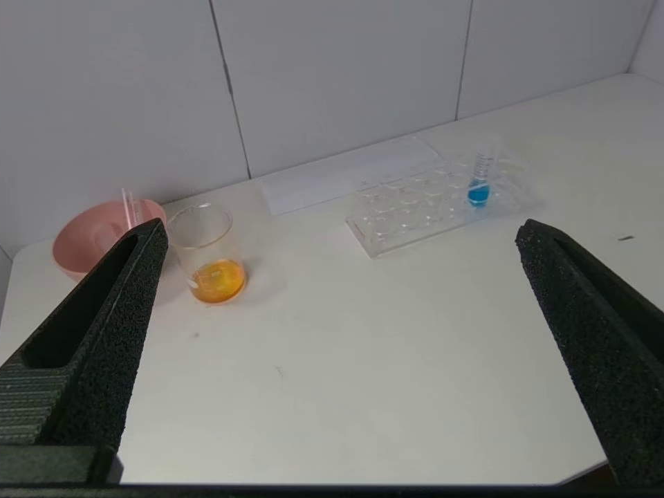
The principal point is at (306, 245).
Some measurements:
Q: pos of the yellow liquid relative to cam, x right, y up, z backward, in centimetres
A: -11.1, -4.4, -55.6
